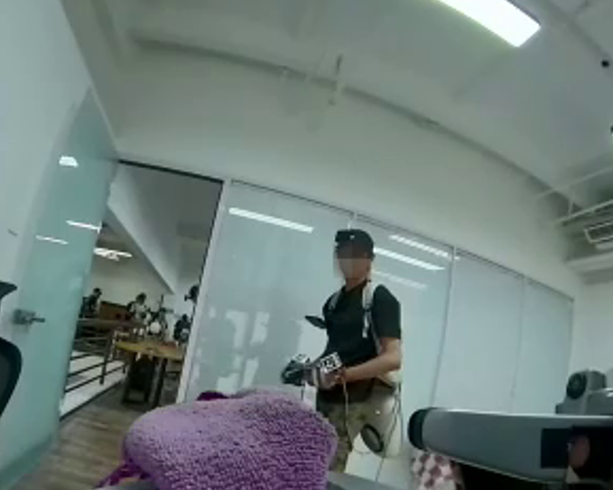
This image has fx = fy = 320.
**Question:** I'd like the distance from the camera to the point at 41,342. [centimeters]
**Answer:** 141.3 centimeters

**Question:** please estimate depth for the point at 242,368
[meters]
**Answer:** 2.230 meters

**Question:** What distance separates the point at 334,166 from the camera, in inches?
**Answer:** 110.9 inches

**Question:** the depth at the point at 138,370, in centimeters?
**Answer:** 371.1 centimeters

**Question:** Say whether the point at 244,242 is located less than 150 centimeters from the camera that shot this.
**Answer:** nope

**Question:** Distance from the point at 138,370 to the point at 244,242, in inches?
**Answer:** 108.3 inches

